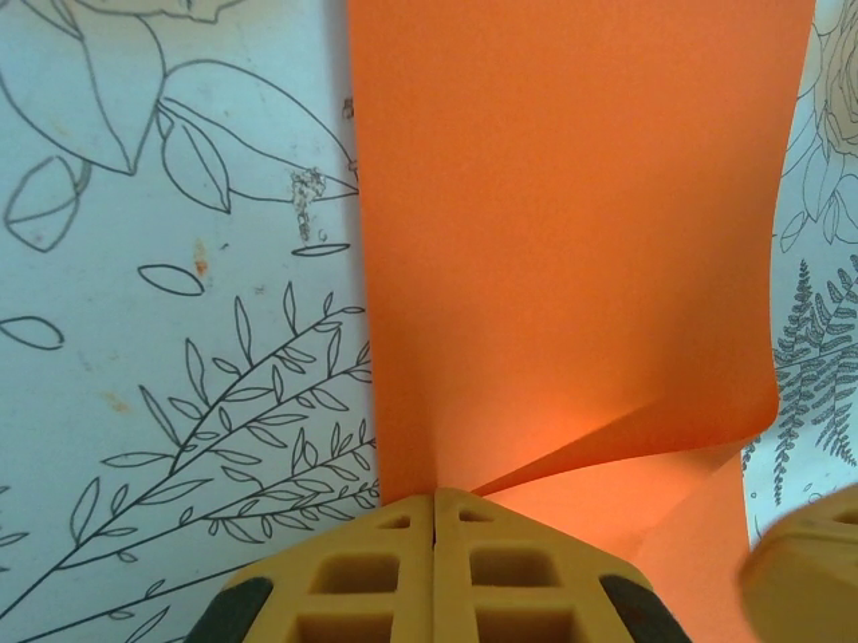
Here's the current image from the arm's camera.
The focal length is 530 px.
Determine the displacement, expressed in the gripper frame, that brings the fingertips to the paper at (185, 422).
33 mm left / 30 mm up / 13 mm back.
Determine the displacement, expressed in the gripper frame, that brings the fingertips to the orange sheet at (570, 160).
22 mm right / 59 mm up / 20 mm forward.
